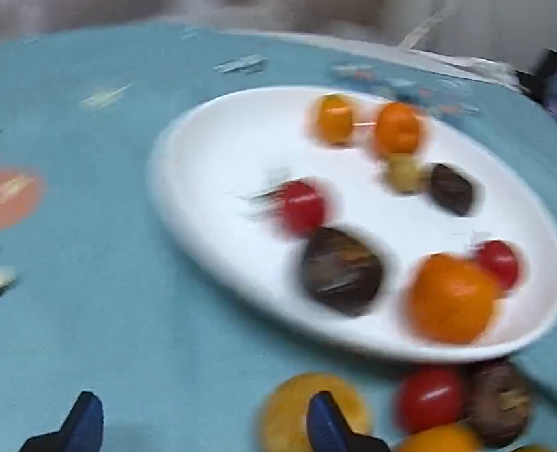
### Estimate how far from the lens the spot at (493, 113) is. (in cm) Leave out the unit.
45

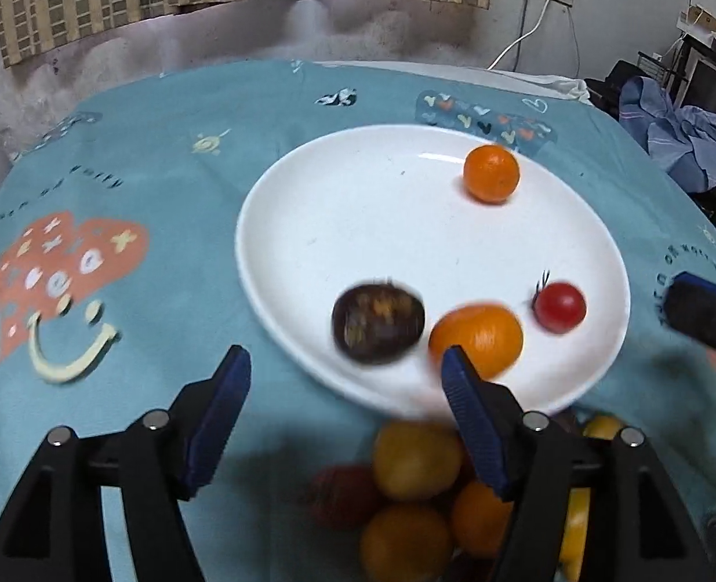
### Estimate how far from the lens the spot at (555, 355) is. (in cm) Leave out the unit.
18

